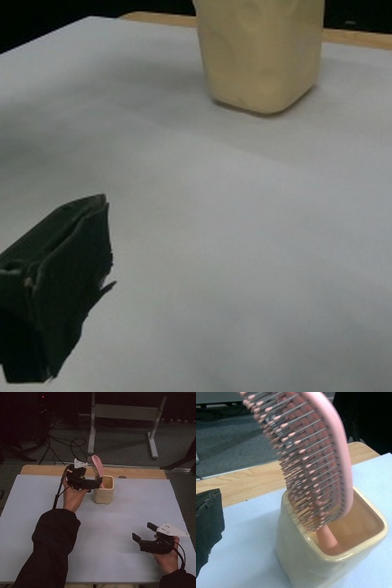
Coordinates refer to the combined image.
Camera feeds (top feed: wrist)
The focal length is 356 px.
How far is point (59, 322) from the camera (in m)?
0.069
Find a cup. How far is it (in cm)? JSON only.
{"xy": [262, 49], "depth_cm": 25.4}
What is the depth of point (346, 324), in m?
0.162
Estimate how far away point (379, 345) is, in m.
0.153
